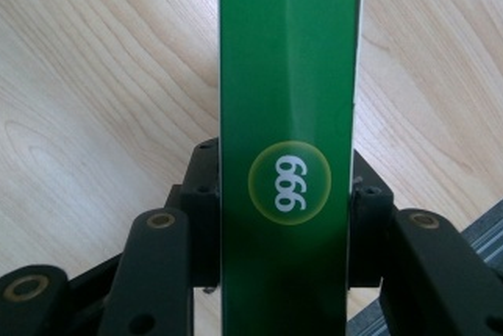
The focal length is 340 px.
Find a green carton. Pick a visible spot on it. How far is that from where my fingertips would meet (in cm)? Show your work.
Where the fingertips would meet: at (271, 168), depth ~ 11.2 cm
Green carton: at (289, 0), depth ~ 7.0 cm
Forward = object depth - fingertip depth = 7.0 - 11.2 = -4.2 cm
Right of the fingertips ~ 0.1 cm
Down from the fingertips ~ -3.7 cm
Straight-line distance = sqrt(forward**2 + right**2 + down**2) = sqrt((-4.2)**2 + 0.1**2 + (-3.7)**2) = 5.6 cm
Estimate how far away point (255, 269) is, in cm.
7.8
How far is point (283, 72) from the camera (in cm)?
7.2
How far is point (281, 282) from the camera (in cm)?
7.8
